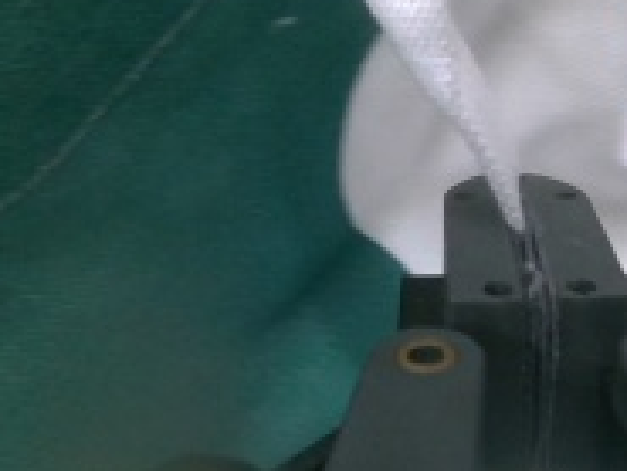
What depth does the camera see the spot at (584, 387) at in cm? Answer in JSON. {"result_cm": 7.8}
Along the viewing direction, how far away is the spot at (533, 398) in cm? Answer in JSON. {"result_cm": 8.3}
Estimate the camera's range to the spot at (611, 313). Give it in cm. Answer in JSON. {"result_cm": 7.5}
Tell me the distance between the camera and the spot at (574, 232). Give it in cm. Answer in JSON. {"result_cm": 8.9}
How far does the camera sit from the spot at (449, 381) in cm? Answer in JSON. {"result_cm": 6.7}
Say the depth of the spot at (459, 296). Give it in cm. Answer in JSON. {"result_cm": 7.9}
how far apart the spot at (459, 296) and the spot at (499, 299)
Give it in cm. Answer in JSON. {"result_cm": 0.4}
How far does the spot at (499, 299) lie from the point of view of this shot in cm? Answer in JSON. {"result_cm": 7.8}
